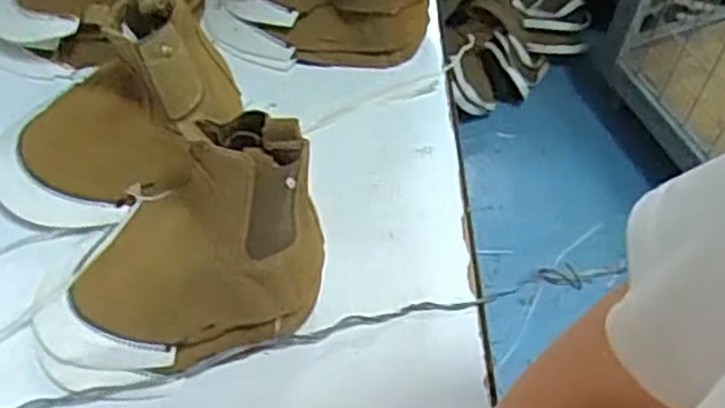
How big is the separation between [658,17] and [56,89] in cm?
142.5

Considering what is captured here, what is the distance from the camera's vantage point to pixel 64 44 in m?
0.833

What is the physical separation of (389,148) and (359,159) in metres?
0.034

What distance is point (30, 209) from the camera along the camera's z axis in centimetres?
72.0

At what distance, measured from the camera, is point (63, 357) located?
2.114 feet

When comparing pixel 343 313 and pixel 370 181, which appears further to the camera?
pixel 370 181

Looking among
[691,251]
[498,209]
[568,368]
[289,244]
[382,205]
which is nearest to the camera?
[691,251]

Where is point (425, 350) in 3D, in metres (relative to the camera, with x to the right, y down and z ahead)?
(0.055, 0.127, 0.683)

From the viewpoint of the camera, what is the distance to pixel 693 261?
286 mm

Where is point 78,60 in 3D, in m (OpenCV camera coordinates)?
(-0.314, -0.159, 0.854)

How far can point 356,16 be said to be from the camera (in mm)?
834

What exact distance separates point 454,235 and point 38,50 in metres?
0.500

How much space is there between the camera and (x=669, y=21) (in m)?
1.832

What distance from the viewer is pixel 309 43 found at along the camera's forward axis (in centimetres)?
86.3

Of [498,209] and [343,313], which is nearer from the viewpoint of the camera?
[343,313]

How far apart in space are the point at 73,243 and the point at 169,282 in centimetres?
13.4

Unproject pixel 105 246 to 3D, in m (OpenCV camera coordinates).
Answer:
(-0.225, 0.037, 0.682)

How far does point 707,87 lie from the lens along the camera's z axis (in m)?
1.505

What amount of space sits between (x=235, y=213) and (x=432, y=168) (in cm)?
24.4

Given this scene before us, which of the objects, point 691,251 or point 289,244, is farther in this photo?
point 289,244

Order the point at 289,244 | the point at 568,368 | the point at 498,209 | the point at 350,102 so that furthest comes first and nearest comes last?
the point at 498,209, the point at 350,102, the point at 289,244, the point at 568,368

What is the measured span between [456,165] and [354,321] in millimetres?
199

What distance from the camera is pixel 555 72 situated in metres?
1.976
